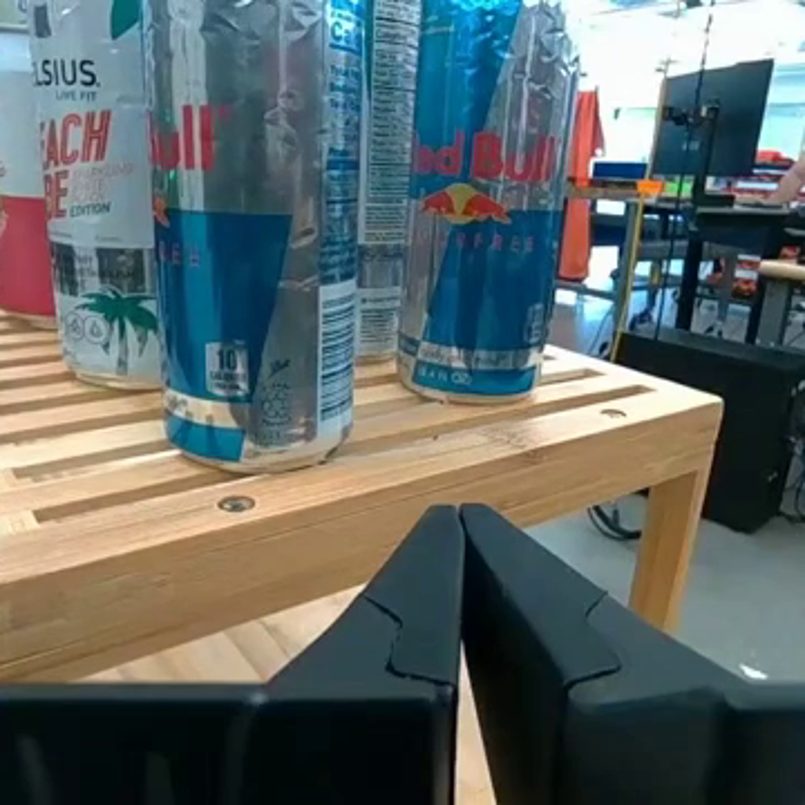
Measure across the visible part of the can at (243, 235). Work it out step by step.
Physical size ≈ 4.9 cm
Endpoints: (157, 235), (354, 235)
Size in the image = 354 - 157 = 197 px
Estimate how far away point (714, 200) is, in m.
3.128
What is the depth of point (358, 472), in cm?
19.4
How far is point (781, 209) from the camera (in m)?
2.929
